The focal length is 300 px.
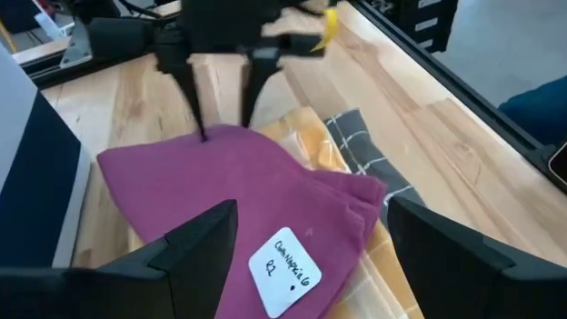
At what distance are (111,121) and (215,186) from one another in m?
0.22

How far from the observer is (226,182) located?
0.822 ft

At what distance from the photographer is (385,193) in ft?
0.71

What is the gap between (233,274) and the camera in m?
0.21

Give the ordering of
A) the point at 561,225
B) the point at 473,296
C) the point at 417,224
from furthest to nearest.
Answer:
the point at 561,225
the point at 417,224
the point at 473,296

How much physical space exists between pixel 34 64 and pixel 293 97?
440mm

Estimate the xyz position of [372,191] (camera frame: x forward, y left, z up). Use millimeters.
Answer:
(209, -63, -23)

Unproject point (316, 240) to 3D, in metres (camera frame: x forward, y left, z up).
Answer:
(0.202, -0.023, -0.056)

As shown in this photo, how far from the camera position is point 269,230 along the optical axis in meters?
0.22

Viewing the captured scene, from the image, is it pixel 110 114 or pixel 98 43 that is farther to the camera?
pixel 110 114

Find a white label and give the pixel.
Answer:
(285,267)

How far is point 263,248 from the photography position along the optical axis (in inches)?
8.24

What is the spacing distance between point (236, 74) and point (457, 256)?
1.236ft

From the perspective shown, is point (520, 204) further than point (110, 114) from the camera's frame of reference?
No

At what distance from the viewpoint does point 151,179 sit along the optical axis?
266 mm

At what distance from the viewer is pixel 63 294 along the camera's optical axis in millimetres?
34

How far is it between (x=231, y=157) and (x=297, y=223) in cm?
8.8

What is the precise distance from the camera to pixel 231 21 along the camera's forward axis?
20.2 centimetres
